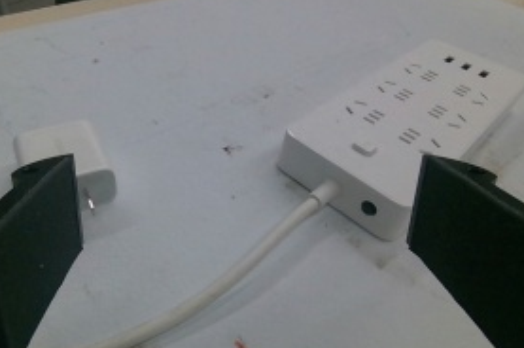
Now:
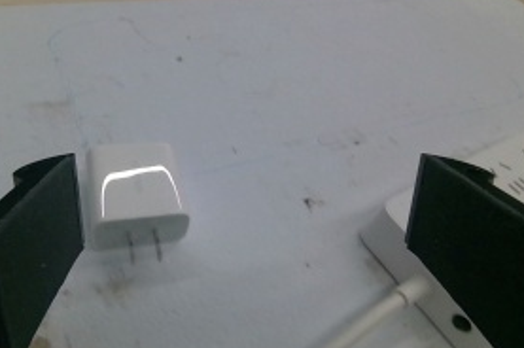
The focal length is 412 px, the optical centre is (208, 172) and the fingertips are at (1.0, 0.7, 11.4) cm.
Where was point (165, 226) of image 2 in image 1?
[94, 185]
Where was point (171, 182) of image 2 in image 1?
[92, 147]
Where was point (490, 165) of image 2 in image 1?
[378, 83]
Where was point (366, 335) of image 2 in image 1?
[287, 235]
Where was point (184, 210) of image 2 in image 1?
[107, 167]
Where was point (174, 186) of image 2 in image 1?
[96, 149]
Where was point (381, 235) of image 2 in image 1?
[292, 157]
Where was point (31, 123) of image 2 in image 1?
out of view
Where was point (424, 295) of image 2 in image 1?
[335, 195]
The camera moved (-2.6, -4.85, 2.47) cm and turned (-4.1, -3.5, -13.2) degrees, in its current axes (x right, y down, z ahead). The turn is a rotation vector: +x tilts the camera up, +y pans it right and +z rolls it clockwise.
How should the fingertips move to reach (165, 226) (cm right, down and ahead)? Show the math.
Match in image 1: (94, 185)
Lens distortion: small
Corrected for the turn = (94, 185) rotated by (4.1, 3.5, 13.2) degrees = (124, 133)
Shift in y = 133 − 226 = -93 px
Pixels from centre = 133 − 172 = -39 px
Depth = (focal length × move down − pixels from centre × move ahead) / shift = (412 × (-4.85) − (-39) × 2.47) / (-93) = (-1998.2 − (-96.33)) / (-93) = -1901.87 / (-93) = 20.5 cm
Right of the camera = (x − centre x) × depth / focal length = (165 − 208) × 20.5 / 412 = -2.1 cm
Down from the camera = (y − centre y) × depth / focal length = (226 − 172) × 20.5 / 412 = 2.7 cm
Offset = (right, down, depth) − fingertips = (-2.1, 2.7, 20.5) − (1.0, 0.7, 11.4) = (-3.1, 2.0, 9.1) cm
If I closed now, would that point be between the fingertips? no
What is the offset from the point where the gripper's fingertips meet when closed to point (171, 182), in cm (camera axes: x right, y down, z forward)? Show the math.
Match in image 1: (92, 147)
Lens distortion: small
Corrected for the turn = (92, 147) rotated by (4.1, 3.5, 13.2) degrees = (130, 95)
Shift in y = 95 − 182 = -87 px
Pixels from centre = 95 − 172 = -77 px
Depth = (focal length × move down − pixels from centre × move ahead) / shift = (412 × (-4.85) − (-77) × 2.47) / (-87) = (-1998.2 − (-190.19)) / (-87) = -1808.01 / (-87) = 20.8 cm
Right of the camera = (x − centre x) × depth / focal length = (171 − 208) × 20.8 / 412 = -1.9 cm
Down from the camera = (y − centre y) × depth / focal length = (182 − 172) × 20.8 / 412 = 0.5 cm
Offset = (right, down, depth) − fingertips = (-1.9, 0.5, 20.8) − (1.0, 0.7, 11.4) = (-2.9, -0.2, 9.4) cm
If I closed now, would that point be between the fingertips? no
